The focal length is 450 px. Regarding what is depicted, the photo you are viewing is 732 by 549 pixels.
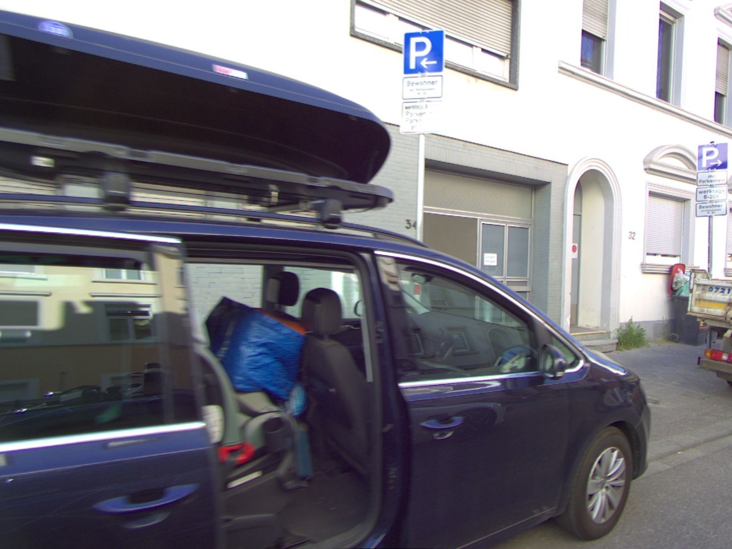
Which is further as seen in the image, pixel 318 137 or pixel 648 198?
pixel 648 198

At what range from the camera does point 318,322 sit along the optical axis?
203cm

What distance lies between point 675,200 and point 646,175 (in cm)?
164

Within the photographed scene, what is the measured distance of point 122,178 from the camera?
1672 millimetres

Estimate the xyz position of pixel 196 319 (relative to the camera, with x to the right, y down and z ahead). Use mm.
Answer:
(-837, 213, 2292)

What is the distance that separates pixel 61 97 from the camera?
80.8 inches

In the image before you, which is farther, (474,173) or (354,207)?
(474,173)

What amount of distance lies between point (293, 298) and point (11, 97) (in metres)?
1.52

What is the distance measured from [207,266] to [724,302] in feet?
19.3

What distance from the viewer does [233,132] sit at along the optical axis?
8.03 ft

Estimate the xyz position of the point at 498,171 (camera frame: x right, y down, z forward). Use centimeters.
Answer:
(222, -165, 741)

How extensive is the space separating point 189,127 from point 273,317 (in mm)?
1069

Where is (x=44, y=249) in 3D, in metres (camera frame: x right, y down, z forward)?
(-0.86, -0.06, 1.26)

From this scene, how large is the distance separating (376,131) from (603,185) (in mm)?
8014

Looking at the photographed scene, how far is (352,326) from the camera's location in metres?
3.56

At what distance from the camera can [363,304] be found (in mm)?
1860

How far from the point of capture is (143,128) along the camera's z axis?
7.55 ft

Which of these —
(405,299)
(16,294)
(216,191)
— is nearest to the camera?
(16,294)

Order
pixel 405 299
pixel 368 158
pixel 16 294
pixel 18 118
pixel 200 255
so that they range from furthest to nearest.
pixel 405 299, pixel 368 158, pixel 18 118, pixel 200 255, pixel 16 294

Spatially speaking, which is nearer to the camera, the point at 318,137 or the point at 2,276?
the point at 2,276

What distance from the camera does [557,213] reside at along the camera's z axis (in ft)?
26.2

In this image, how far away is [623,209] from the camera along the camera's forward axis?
902cm

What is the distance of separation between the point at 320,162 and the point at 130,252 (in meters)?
1.55
